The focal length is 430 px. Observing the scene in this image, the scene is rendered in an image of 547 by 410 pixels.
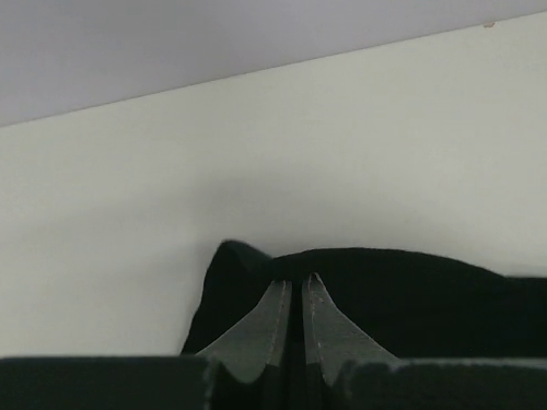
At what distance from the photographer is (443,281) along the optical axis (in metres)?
0.29

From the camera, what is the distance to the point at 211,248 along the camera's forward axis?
0.31 meters

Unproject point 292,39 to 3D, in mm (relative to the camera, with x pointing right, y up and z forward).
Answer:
(14, 119, 317)

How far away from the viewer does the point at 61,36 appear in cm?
26.2

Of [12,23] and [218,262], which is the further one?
[218,262]

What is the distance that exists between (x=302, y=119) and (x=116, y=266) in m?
0.17

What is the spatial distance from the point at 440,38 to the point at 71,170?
0.30 meters

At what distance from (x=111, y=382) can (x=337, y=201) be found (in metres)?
0.29

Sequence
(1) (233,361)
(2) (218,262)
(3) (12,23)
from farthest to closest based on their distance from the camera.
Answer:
(2) (218,262) > (3) (12,23) > (1) (233,361)

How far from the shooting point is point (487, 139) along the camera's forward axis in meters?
0.32

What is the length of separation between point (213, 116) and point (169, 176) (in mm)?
57

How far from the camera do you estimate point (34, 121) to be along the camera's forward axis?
335 millimetres

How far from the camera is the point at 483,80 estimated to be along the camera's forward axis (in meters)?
0.34

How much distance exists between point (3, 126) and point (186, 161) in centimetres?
13.8

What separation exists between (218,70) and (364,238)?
16.6 centimetres

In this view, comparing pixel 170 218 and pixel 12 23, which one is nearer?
pixel 12 23

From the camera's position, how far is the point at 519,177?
314 mm

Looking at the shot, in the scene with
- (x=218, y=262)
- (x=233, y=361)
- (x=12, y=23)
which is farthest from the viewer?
(x=218, y=262)

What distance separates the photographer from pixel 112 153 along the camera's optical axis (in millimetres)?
327

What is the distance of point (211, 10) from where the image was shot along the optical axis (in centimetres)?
27.1

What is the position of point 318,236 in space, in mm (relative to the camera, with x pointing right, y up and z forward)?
(33, -23, 307)

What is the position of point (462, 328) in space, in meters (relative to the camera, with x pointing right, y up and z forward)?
(0.129, -0.085, 0.281)

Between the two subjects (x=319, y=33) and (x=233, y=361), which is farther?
(x=319, y=33)
